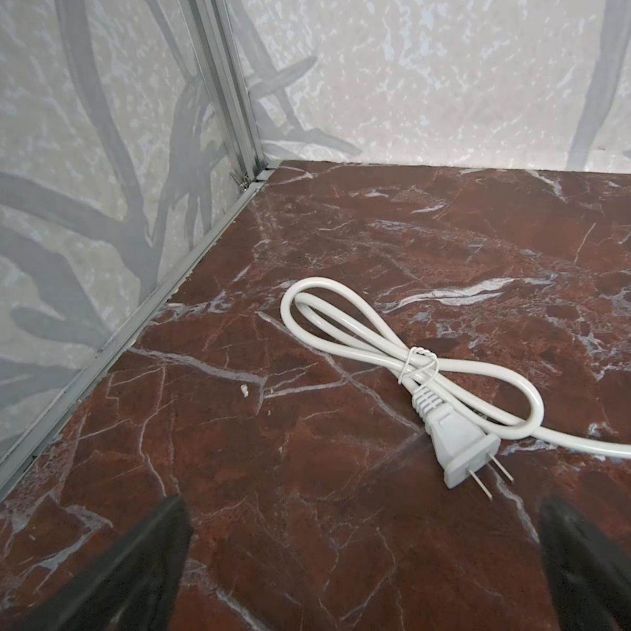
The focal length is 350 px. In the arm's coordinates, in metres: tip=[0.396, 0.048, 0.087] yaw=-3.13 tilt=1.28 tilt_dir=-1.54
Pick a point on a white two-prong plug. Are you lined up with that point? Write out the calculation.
White two-prong plug: pixel (465, 445)
Where the gripper would land, going straight down: (376, 590)
Gap right in the picture ≈ 0.045 m
Gap up in the picture ≈ 0.047 m
Picture right, in the arm's axes = (cos(yaw), sin(yaw)) = (cos(-3.13), sin(-3.13)) = (-1.000, -0.012)
Picture up, in the arm's axes = (-sin(yaw), cos(yaw)) = (0.012, -1.000)
Move = gap right × picture right + gap up × picture up = 0.045 × (-1.000, -0.012) + 0.047 × (0.012, -1.000) = (-0.044, -0.048) m
New position = tip + move = (0.396, 0.048) + (-0.044, -0.048) = (0.352, 0.000) m
Distance to move = √((-0.044)² + (-0.048)²) = 0.065 m
Lined up (within 0.02 m)? 0.065 ≥ 0.02, so no
